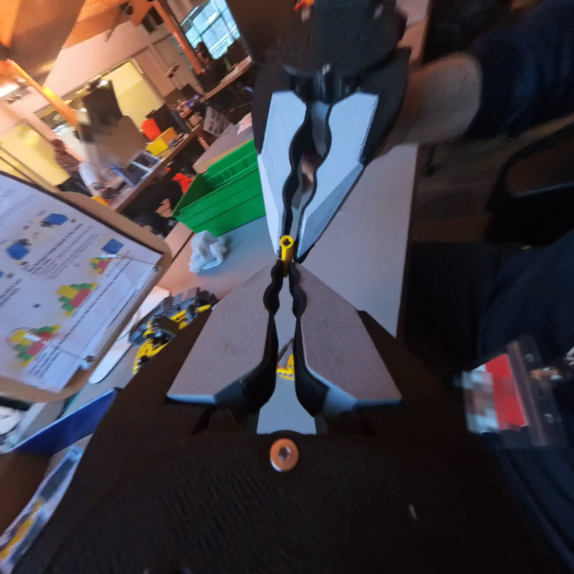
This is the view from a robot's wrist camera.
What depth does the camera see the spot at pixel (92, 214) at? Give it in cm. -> 47.2 centimetres
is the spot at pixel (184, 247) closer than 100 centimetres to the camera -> Yes
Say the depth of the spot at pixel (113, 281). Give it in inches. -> 17.7 inches
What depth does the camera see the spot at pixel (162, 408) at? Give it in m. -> 0.062 metres
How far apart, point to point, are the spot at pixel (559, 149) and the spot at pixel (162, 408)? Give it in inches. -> 20.7 inches
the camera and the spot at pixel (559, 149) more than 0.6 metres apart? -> No
